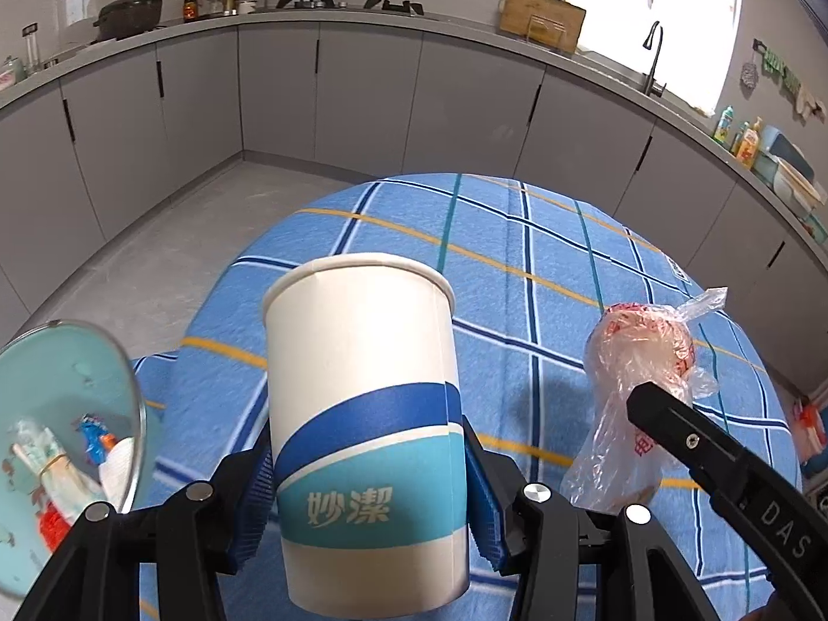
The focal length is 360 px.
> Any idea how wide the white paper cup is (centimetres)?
Approximately 4.6 cm
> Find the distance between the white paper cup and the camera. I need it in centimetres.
Approximately 7.5 cm
